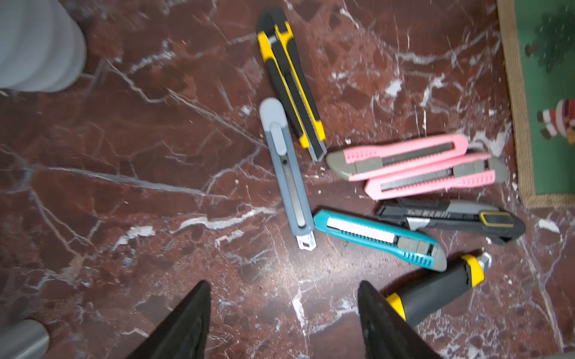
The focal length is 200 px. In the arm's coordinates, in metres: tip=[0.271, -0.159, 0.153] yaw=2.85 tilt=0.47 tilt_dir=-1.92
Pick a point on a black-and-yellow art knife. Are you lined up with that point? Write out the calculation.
Black-and-yellow art knife: at (278, 49)
Going straight down, the gripper lands at: (282, 224)
Error right in the image ~ -0.004 m
Error up in the image ~ 0.179 m
Image right, in the arm's axes = (cos(yaw), sin(yaw)) = (cos(2.85), sin(2.85)) = (-0.958, 0.287)
Image up, in the arm's axes = (-sin(yaw), cos(yaw)) = (-0.287, -0.958)
Move = error right * image right + error up * image up = -0.004 * (-0.958, 0.287) + 0.179 * (-0.287, -0.958) = (-0.048, -0.173) m
Goal = tip + move = (0.271, -0.159) + (-0.048, -0.173) = (0.223, -0.332) m
Length of the move = sqrt((-0.048)**2 + (-0.173)**2) = 0.180 m
Lined up (within 0.02 m)? 0.180 >= 0.02, so no
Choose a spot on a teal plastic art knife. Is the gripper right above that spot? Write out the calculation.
Teal plastic art knife: at (412, 246)
Going straight down, the gripper lands at: (282, 224)
Error right in the image ~ 0.145 m
Error up in the image ~ -0.022 m
Image right, in the arm's axes = (cos(yaw), sin(yaw)) = (cos(2.85), sin(2.85)) = (-0.958, 0.287)
Image up, in the arm's axes = (-sin(yaw), cos(yaw)) = (-0.287, -0.958)
Move = error right * image right + error up * image up = 0.145 * (-0.958, 0.287) + (-0.022) * (-0.287, -0.958) = (-0.133, 0.063) m
Goal = tip + move = (0.271, -0.159) + (-0.133, 0.063) = (0.138, -0.096) m
Length of the move = sqrt((-0.133)**2 + 0.063**2) = 0.147 m
Lined up (within 0.02 m)? 0.147 >= 0.02, so no
